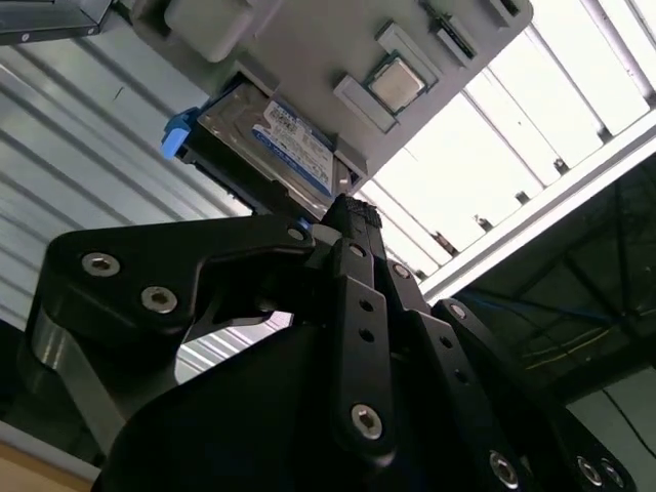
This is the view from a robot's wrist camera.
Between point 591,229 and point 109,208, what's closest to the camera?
point 109,208
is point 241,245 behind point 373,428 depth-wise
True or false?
true
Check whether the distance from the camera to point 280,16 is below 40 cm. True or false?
true
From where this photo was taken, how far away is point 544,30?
30.0 cm
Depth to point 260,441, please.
6.1 cm
